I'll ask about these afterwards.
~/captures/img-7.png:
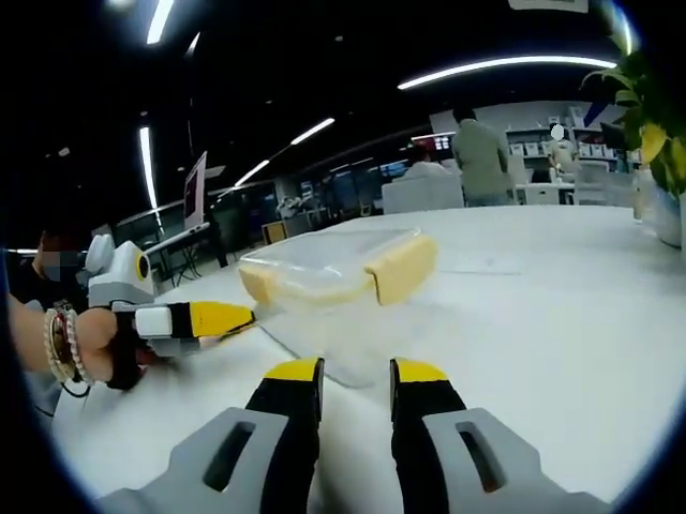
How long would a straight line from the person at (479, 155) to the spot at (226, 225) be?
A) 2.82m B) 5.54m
B
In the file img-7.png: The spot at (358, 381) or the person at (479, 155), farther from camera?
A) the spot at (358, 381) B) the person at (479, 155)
B
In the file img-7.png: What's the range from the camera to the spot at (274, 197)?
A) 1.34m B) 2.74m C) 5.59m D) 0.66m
C
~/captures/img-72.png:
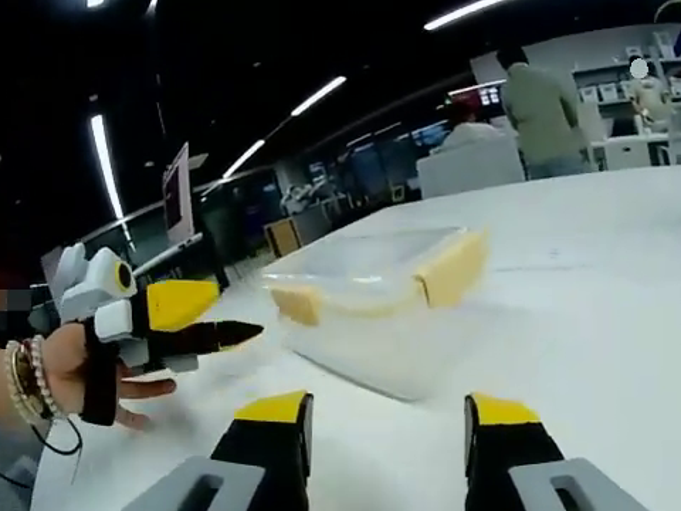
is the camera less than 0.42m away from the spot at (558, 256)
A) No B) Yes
B
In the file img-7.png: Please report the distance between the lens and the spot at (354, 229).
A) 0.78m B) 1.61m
A
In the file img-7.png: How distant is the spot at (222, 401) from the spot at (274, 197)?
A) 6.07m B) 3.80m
A
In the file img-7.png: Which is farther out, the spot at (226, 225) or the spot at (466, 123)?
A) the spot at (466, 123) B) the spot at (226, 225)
B
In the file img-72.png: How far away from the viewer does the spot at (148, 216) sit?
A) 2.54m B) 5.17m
B
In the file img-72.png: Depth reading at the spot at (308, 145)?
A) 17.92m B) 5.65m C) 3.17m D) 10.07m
B
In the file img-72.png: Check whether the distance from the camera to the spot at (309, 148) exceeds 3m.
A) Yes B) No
A
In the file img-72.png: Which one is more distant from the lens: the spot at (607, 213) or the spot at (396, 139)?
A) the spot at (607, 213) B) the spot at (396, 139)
B
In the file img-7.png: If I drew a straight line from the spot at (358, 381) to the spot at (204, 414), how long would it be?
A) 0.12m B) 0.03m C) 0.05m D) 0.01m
A
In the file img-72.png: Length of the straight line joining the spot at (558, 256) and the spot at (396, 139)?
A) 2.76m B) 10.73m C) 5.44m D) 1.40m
C
